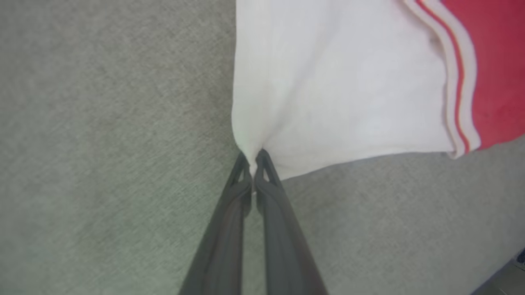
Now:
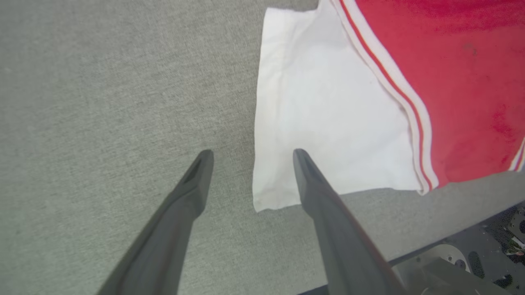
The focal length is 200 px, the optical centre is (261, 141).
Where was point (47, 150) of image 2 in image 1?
out of view
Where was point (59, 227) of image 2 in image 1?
out of view
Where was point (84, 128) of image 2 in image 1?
out of view
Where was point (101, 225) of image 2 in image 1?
out of view
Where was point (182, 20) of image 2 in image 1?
[92, 231]
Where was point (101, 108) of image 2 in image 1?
out of view
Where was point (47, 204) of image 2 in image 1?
out of view
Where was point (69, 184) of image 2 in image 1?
out of view
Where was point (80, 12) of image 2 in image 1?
out of view
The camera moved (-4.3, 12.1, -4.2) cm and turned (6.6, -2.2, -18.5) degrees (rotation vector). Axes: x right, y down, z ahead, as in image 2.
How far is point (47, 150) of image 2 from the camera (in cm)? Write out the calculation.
Match in image 1: out of view, so can't triangulate
Estimated depth ≈ 13.9 cm
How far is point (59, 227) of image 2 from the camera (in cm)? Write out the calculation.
Match in image 1: out of view, so can't triangulate
Estimated depth ≈ 13.8 cm
